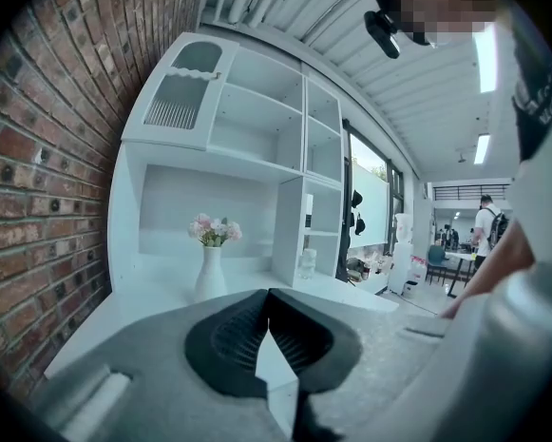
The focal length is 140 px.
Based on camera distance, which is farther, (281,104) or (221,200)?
(221,200)

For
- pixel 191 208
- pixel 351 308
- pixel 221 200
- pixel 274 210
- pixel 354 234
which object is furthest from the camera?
pixel 354 234

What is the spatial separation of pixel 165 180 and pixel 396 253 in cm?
299.1

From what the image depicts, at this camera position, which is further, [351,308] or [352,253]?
[352,253]

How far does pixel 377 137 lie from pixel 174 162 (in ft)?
9.30

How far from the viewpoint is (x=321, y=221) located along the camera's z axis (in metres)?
0.84

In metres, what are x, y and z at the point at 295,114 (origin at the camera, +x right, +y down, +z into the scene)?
(0.098, -0.519, 0.602)

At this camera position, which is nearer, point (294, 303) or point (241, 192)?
point (294, 303)

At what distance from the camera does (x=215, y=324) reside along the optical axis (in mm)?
59

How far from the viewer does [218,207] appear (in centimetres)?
72.9

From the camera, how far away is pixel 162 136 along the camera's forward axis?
0.33 m

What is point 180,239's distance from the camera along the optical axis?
2.095ft

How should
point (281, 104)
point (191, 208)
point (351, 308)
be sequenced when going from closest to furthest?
1. point (351, 308)
2. point (281, 104)
3. point (191, 208)

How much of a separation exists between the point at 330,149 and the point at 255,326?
0.94 meters

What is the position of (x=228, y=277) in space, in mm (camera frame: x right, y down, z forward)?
(-223, 267, 633)

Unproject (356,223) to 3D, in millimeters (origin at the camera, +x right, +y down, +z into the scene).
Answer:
(1173, 43, 1943)

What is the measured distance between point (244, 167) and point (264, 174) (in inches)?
4.32

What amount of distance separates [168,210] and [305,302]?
2.489 feet

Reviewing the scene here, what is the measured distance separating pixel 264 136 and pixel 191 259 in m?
0.78

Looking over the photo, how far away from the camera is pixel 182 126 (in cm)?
36.2

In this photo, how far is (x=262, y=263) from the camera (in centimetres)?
77.8

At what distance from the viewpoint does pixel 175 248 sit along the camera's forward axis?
62.7cm

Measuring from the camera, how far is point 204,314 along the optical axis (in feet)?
0.22
